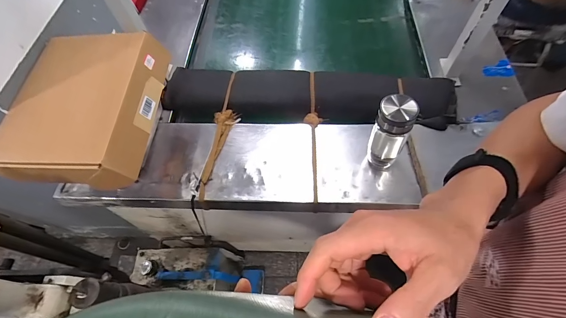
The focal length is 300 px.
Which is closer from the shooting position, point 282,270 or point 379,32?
point 379,32

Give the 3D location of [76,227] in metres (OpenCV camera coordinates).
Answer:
(-0.924, 0.308, 1.324)

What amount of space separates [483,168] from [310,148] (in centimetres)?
51.9

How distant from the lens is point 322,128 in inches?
32.13

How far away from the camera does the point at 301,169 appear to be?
751mm

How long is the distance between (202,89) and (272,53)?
0.288 metres

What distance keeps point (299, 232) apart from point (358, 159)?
44.5 centimetres

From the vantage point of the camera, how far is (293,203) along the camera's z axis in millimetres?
707

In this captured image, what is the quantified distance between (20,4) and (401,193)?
96.0 cm

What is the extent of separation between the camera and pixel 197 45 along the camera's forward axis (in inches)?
41.36

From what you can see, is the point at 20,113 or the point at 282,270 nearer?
the point at 20,113

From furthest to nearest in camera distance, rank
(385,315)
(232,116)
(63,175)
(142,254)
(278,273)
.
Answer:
(278,273) > (142,254) > (232,116) > (63,175) > (385,315)

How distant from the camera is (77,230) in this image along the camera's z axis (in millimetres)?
1356

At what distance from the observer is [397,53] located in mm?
965

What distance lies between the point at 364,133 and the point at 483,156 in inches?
20.25

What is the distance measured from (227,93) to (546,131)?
719mm

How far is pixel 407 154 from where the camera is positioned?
75.7 cm

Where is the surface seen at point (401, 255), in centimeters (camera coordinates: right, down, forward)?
(8.5, 6.9, 21.3)

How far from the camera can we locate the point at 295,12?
1.080 m

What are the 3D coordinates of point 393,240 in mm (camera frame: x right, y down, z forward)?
(80, 59, 212)

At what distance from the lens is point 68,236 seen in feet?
4.572

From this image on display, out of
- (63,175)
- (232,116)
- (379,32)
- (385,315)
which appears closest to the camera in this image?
(385,315)

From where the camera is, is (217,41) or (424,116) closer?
(424,116)
